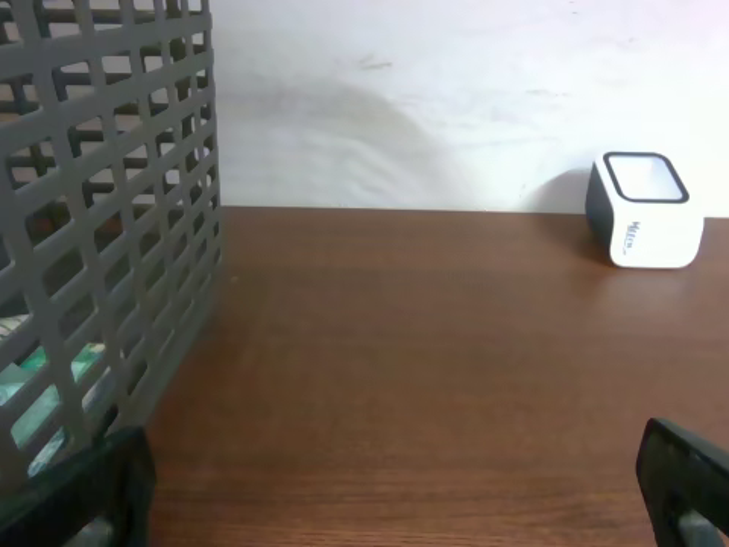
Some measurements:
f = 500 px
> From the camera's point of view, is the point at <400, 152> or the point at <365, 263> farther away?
point at <400, 152>
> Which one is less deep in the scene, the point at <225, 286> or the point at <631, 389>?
point at <631, 389>
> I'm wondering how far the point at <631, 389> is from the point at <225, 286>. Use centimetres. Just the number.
36.5
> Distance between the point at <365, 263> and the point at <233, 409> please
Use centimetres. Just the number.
22.2
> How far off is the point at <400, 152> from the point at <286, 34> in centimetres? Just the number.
18.3
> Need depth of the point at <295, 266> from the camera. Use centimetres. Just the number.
51.6
